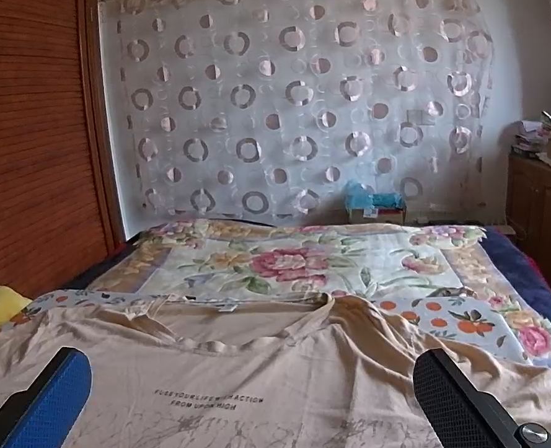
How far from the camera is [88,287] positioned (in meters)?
0.98

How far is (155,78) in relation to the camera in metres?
1.99

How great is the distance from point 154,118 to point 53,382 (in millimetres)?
2180

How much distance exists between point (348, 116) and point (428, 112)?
1.412 feet

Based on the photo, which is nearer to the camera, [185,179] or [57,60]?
[57,60]

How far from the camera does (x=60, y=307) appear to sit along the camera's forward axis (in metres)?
0.45

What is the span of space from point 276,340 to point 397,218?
1.58m

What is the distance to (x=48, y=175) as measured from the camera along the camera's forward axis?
101.6 cm

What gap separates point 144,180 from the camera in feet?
7.21

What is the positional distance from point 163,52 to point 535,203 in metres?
2.11

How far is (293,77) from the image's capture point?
192.5 cm

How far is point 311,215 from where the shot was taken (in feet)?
7.02

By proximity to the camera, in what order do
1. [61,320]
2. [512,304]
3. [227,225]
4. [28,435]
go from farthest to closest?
[227,225], [512,304], [61,320], [28,435]

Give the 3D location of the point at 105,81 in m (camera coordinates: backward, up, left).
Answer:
(-2.012, 0.853, 0.989)

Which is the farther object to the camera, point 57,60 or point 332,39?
point 332,39

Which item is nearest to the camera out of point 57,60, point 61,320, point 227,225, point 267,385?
point 267,385

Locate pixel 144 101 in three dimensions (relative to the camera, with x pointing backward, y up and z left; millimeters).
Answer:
(-2043, 705, 742)

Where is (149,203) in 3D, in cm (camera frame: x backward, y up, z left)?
(-224.2, 12.7, 76.0)

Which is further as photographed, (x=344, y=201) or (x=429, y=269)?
(x=344, y=201)

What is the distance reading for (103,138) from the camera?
132.4 centimetres

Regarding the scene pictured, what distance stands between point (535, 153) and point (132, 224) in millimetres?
2330

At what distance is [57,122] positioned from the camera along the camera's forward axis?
104.7 centimetres

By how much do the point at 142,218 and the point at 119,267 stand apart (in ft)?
3.93
